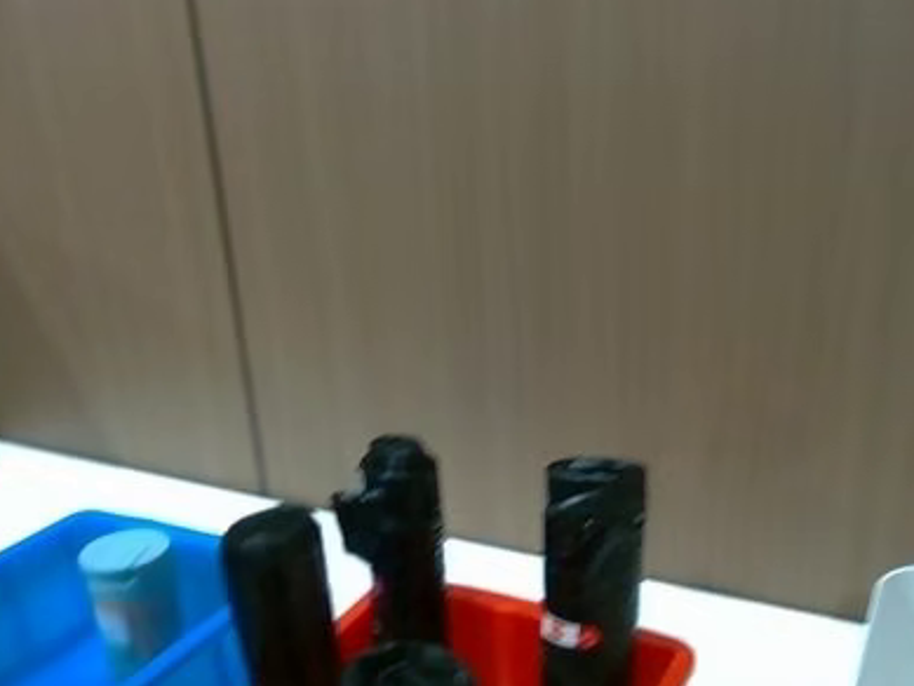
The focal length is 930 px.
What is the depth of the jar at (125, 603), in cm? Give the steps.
Real span ≈ 4.5 cm
Opposite edges: (94, 612), (177, 590)
Span in the image = √((177 - 94)² + (612 - 590)²) = 86 px
Distance from the camera = focal length × real span / span in the image = 930 × 4.5 / 86 = 48.7 cm
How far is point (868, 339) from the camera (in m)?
0.520
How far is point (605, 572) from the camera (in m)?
0.406
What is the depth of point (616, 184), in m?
0.546
